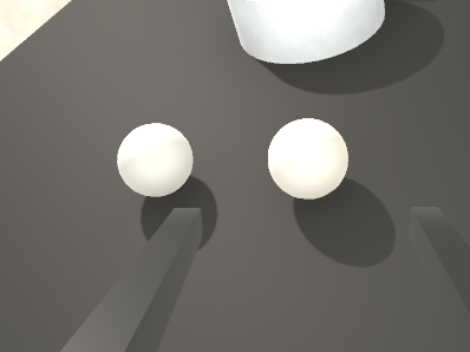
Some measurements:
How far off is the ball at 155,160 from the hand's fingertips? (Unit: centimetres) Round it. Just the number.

14

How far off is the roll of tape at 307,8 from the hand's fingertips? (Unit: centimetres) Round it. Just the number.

22

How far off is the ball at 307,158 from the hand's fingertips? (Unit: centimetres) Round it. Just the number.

10

